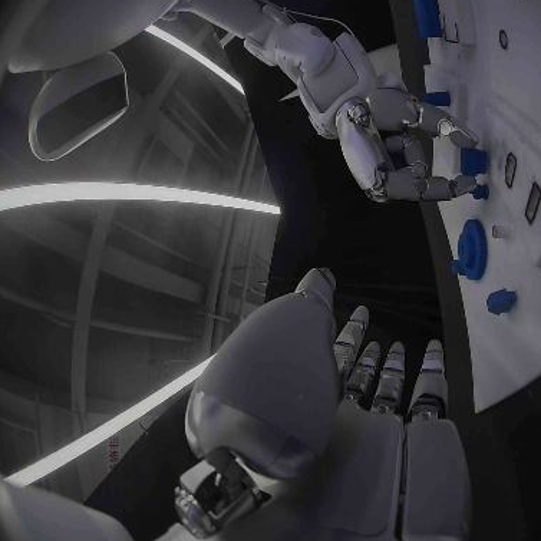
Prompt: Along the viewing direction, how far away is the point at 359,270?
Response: 48.0 inches

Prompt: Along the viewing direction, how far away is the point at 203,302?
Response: 98.2 inches

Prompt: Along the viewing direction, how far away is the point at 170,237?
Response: 95.0 inches

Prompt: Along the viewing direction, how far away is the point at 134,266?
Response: 73.7 inches

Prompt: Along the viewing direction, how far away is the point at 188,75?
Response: 90.0 inches

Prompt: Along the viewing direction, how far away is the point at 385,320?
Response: 36.2 inches

